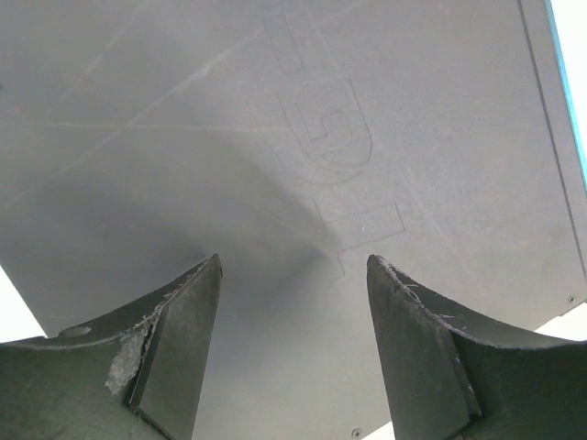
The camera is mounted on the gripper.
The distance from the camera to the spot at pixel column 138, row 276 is 14 centimetres.
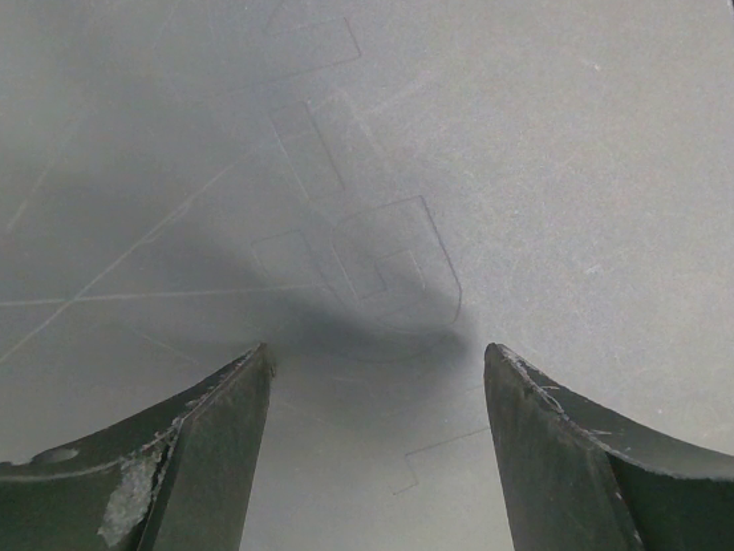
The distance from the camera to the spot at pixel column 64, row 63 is 13 centimetres.
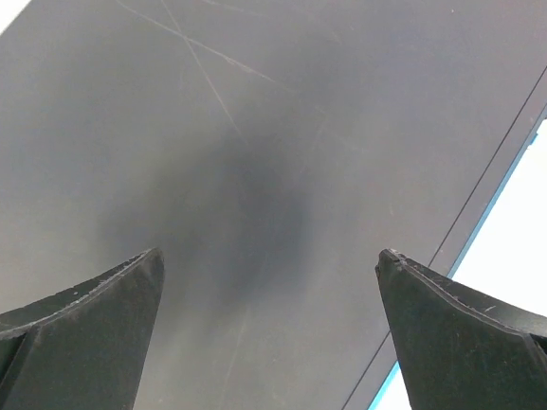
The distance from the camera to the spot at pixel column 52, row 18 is 18 centimetres.
